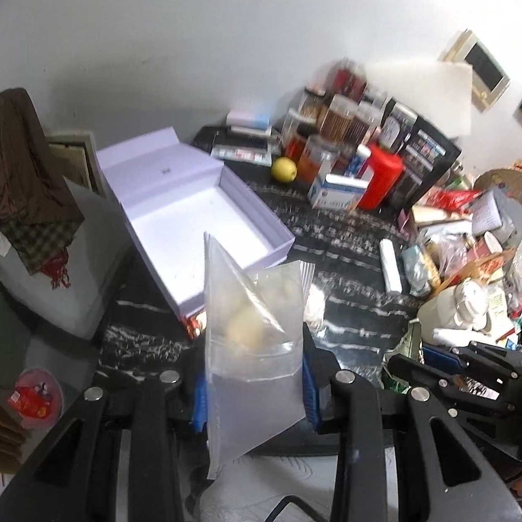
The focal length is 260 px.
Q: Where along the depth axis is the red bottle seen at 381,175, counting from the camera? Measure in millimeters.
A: 504 mm
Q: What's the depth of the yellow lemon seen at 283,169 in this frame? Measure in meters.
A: 0.545 m
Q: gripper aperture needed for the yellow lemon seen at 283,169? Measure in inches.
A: 2.4 in
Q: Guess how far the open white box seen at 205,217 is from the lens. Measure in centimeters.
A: 47.3 cm
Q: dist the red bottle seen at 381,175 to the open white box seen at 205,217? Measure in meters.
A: 0.394 m
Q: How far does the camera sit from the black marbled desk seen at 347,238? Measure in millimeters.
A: 528 mm
